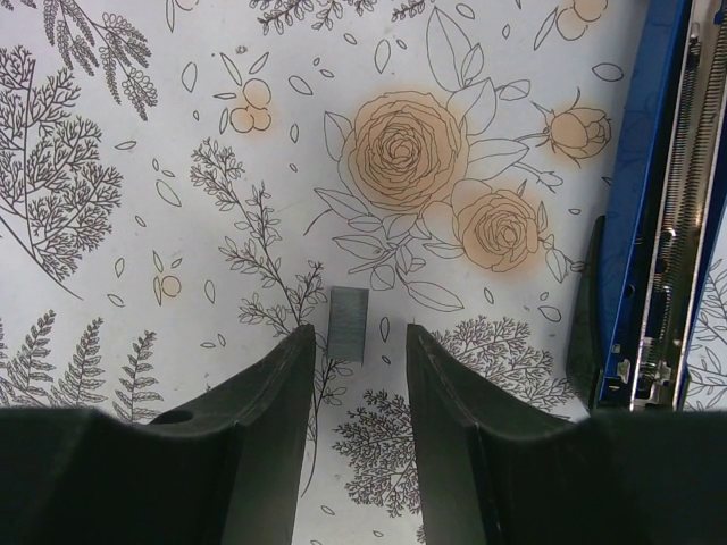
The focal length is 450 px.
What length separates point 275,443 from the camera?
0.08 metres

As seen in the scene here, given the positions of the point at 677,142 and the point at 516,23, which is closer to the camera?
the point at 677,142

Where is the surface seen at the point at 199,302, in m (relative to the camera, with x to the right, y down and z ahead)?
(-0.058, 0.009, 0.157)

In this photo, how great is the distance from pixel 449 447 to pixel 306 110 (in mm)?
114

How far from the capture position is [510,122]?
0.467 feet

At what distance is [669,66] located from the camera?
115 millimetres

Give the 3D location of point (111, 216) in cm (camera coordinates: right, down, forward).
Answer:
(-8.7, -2.1, 15.3)

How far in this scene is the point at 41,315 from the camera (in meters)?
0.16

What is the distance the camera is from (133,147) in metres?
0.15

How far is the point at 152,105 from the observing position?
146mm

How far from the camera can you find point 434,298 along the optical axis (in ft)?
0.50

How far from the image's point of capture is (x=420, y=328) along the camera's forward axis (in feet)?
0.46

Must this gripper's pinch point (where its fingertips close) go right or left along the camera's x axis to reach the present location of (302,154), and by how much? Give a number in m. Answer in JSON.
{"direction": "left", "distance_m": 0.019}

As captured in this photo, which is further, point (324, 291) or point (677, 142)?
point (324, 291)

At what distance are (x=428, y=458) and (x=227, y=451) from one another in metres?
0.05

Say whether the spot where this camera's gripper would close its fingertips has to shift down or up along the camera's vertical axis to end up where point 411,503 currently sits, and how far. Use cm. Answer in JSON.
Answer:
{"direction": "down", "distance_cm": 6.6}

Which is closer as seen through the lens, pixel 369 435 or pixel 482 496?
pixel 482 496

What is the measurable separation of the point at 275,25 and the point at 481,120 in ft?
0.24

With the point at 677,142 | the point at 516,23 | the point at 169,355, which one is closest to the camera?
the point at 677,142

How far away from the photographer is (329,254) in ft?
0.50

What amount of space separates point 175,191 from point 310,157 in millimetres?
48

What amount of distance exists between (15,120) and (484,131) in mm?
157

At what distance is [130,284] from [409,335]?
0.10 metres

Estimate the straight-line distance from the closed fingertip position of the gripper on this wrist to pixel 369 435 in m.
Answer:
0.04

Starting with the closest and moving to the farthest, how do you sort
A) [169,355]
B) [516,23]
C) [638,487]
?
[638,487]
[516,23]
[169,355]

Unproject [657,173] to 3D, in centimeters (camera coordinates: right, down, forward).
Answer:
(7.8, -2.8, 11.8)

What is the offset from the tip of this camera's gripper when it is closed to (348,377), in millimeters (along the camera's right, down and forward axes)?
(-4, 17, 10)
